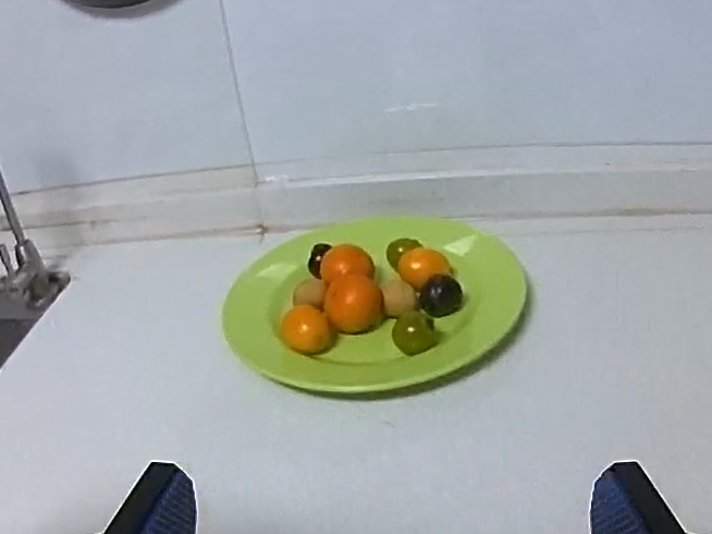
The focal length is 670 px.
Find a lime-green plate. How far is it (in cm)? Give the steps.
Pixel: (494, 288)
Endpoints: (224, 305), (524, 305)
Size in pixels = 524 - 224 = 300 px
True size ≈ 21.8 cm
Depth = focal length × true size / size in pixels = 670 × 21.8 / 300 = 48.7 cm
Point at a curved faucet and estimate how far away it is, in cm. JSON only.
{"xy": [23, 272], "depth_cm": 56.7}
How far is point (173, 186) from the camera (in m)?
0.62
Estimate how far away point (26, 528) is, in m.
0.34
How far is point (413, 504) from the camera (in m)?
0.34
